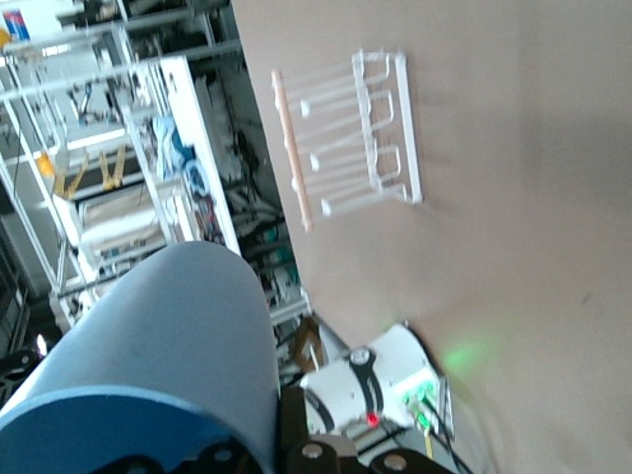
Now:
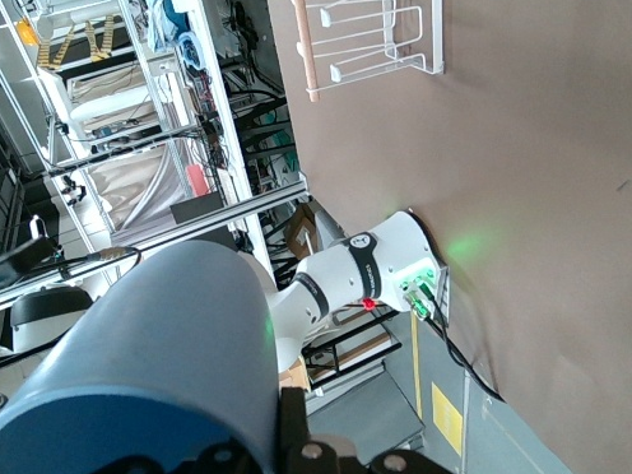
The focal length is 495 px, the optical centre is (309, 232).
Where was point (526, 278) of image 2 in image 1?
[519, 387]
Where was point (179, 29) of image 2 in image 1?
[185, 159]
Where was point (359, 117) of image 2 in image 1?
[353, 238]
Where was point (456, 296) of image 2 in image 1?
[458, 408]
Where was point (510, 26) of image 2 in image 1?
[472, 164]
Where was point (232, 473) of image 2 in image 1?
on the gripper
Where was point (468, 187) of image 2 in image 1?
[455, 302]
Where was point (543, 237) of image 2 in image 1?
[527, 347]
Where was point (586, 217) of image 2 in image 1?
[561, 327]
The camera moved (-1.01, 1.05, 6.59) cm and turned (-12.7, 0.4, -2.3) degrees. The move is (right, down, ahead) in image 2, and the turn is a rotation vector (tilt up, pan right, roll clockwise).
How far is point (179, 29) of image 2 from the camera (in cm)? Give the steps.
Match in image 1: (185, 159)
Lens distortion: small
Without the rotation = (185, 159) rotated by (12.7, -0.4, 2.3) degrees = (179, 35)
Disparity in y = 35 - 29 = 6 px, too small to triangulate
Depth ~ 262.9 cm
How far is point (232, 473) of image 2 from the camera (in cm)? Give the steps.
Match in image 1: it moves with the camera, so can't triangulate
Depth ~ 10.9 cm
